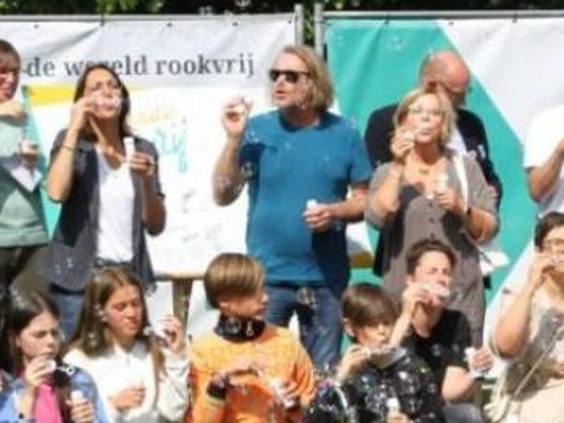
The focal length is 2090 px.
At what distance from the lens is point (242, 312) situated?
7.08m

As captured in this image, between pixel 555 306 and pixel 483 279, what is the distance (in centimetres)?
32

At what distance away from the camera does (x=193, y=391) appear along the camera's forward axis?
7039mm

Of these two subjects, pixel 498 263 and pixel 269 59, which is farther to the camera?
pixel 269 59

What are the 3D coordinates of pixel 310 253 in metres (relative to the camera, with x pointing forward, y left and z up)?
(7.73, -0.11, -0.16)

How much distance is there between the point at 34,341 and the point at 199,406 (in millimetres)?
686

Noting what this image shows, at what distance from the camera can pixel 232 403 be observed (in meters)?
7.09

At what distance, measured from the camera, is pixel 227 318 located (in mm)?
7125

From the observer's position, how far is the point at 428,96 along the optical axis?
7643 mm

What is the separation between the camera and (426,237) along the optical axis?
300 inches

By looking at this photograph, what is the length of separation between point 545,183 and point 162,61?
241cm

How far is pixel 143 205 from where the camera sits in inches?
301

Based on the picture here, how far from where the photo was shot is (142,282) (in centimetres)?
759

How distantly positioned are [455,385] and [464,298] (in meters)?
0.42

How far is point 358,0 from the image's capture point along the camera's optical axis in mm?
18198

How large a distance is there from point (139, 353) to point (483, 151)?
1848 mm

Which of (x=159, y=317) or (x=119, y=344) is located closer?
(x=119, y=344)

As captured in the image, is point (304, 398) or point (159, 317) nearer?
point (304, 398)

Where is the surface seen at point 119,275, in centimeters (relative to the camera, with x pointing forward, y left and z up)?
(698, 54, -21)

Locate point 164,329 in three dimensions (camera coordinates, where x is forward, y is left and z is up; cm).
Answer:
(734, 41, -41)

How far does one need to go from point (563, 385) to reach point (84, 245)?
1799 mm
